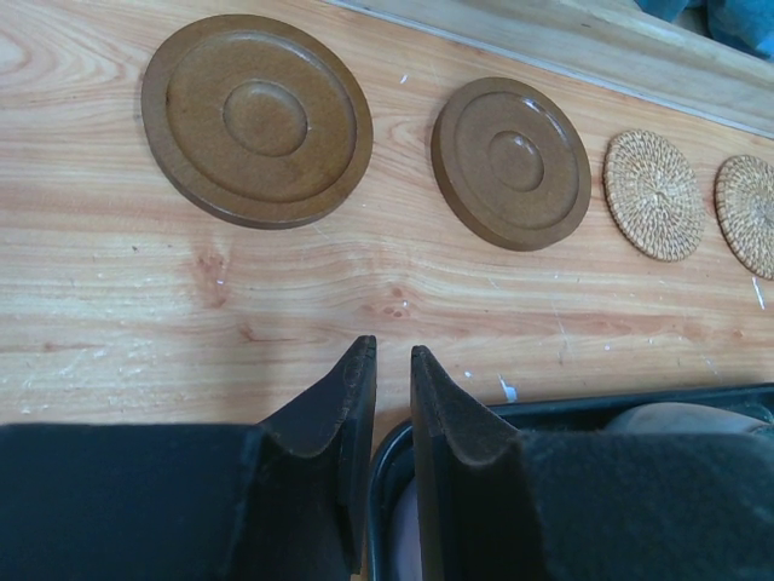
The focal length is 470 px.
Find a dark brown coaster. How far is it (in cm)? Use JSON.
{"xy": [256, 115], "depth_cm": 23.1}
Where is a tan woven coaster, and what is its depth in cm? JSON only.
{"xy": [651, 188], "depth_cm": 33.3}
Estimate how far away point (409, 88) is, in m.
0.28
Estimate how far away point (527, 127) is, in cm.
29.3
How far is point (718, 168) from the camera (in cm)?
37.9
